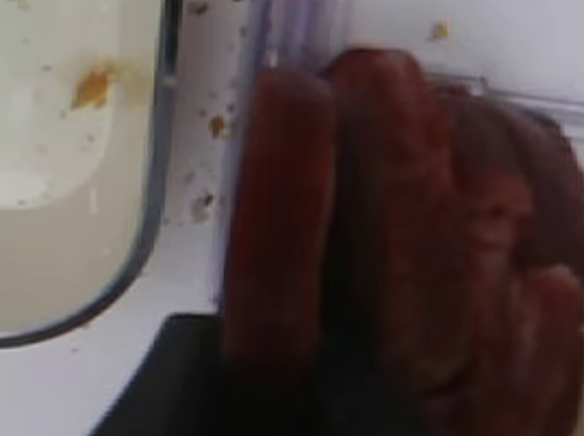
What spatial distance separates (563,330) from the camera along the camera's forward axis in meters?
0.12

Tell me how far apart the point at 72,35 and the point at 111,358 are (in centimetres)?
6.8

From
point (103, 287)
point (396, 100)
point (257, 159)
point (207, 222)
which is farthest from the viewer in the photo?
point (207, 222)

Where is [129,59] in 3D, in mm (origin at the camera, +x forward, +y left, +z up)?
(169, 26, 25)

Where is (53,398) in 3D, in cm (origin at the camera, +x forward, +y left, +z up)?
(21.1, 4.7, -3.5)

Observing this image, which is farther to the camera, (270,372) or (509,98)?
(509,98)

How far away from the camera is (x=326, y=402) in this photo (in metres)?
0.10

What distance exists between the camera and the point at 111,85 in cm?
17.1

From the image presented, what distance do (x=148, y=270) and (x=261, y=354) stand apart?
0.10 metres

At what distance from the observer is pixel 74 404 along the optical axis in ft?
0.69

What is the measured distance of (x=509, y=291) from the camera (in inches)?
4.78

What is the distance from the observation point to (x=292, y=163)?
0.10 meters

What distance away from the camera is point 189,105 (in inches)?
6.92

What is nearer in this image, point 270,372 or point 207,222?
point 270,372

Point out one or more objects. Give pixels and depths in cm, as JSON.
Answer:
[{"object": "tray", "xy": [163, 55], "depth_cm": 14.5}, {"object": "meat patties", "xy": [424, 274], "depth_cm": 11.7}]

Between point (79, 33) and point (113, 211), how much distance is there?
31 millimetres

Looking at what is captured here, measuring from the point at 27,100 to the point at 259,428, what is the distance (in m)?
0.09

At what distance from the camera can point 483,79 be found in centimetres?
17.2
